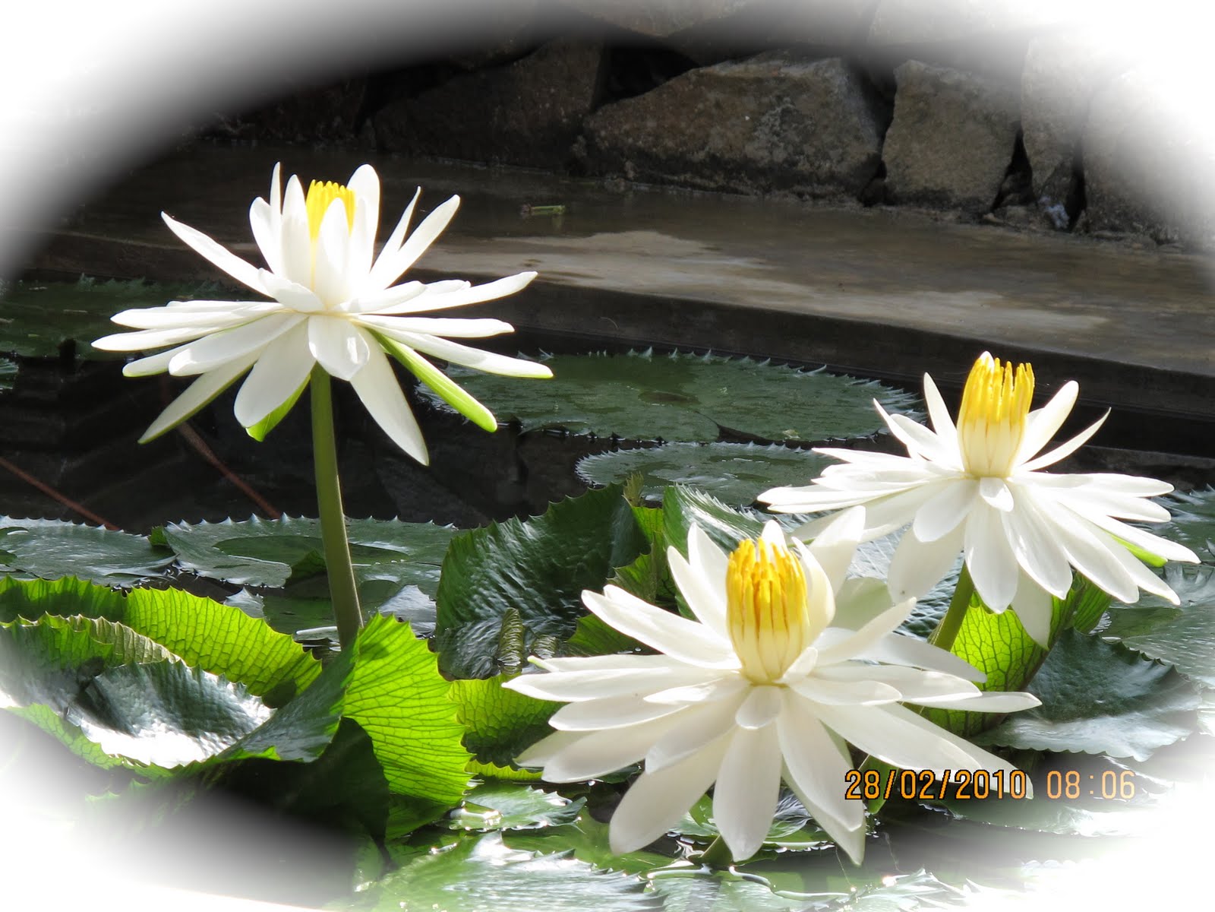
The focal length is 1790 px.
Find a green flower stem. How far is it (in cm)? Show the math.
Pixel: (332, 511)
Edges: (317, 365), (349, 647)
Apparent span = √((349 - 317)² + (647 - 365)²) = 284 px
Physical span ≈ 11.6 cm
Depth = focal length × physical span / apparent span = 1790 × 11.6 / 284 = 73.1 cm
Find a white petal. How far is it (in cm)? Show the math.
Pixel: (607, 682)
Edges: (506, 687), (712, 675)
Apparent span = √((712 - 506)² + (687 - 675)²) = 206 px
Physical span ≈ 6.9 cm
Depth = focal length × physical span / apparent span = 1790 × 6.9 / 206 = 60.0 cm
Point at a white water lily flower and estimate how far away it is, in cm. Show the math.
Pixel: (756, 692)
Edges: (504, 685), (1036, 699)
Apparent span = √((1036 - 504)² + (699 - 685)²) = 532 px
Physical span ≈ 17.7 cm
Depth = focal length × physical span / apparent span = 1790 × 17.7 / 532 = 59.6 cm
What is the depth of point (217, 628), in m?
0.780
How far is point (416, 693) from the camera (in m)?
0.715
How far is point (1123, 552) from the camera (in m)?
0.651
